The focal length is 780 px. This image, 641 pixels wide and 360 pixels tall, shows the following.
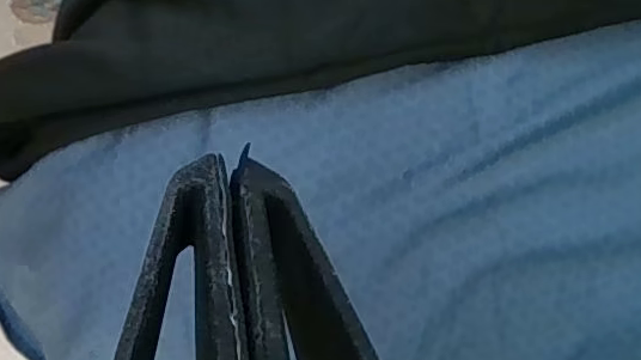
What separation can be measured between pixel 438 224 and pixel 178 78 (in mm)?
140

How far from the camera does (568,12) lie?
1.328ft

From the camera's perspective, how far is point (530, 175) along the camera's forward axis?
15.04 inches

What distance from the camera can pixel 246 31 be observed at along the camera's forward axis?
0.385 m

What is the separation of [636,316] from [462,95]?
129 millimetres

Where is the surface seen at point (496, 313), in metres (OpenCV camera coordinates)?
(0.080, 0.064, 0.389)

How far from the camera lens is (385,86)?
15.15 inches

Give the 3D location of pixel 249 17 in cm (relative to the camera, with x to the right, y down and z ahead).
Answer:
(-3.6, -8.0, 38.9)

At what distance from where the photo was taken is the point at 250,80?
0.373 metres

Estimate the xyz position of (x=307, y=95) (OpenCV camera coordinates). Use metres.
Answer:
(-0.008, -0.040, 0.381)

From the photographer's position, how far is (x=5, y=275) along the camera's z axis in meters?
0.468

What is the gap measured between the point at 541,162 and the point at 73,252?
9.16 inches

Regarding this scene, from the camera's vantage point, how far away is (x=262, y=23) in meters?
0.387

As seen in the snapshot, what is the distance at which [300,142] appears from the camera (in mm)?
375

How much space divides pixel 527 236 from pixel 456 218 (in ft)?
0.108

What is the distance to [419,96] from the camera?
0.385 meters

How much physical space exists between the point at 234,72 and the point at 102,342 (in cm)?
15.7

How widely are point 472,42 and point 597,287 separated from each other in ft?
0.417
